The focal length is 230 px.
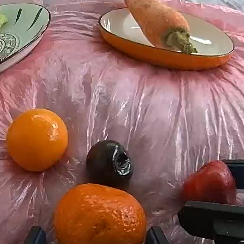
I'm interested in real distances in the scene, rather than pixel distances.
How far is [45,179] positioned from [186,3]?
1.177 feet

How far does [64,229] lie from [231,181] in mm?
90

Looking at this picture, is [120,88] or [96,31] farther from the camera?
[96,31]

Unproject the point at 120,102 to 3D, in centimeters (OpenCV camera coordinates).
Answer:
(-0.1, -1.5, 17.7)

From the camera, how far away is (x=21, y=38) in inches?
10.41

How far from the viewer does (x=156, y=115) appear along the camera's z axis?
0.564ft

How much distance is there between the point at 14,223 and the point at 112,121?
9.2 cm

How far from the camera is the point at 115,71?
8.29 inches

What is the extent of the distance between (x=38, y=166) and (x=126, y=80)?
0.110 metres

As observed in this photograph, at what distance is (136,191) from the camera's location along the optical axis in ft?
0.429

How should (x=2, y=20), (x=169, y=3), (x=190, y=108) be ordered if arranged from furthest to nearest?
(x=169, y=3) > (x=2, y=20) > (x=190, y=108)

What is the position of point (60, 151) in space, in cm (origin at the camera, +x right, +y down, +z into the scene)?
(-3.5, 1.6, 13.0)

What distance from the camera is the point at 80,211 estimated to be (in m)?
0.091

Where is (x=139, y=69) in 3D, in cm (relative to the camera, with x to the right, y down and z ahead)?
(1.8, -5.1, 22.2)

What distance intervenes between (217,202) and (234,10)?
0.351 metres

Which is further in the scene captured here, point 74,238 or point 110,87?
point 110,87

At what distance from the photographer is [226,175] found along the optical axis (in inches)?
4.55

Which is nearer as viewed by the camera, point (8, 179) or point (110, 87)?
point (8, 179)

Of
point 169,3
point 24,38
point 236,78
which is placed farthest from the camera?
point 169,3

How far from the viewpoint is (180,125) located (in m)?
0.167

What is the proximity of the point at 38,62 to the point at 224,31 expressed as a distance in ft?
0.880

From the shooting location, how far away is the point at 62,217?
0.302ft

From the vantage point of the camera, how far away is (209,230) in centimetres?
9.2
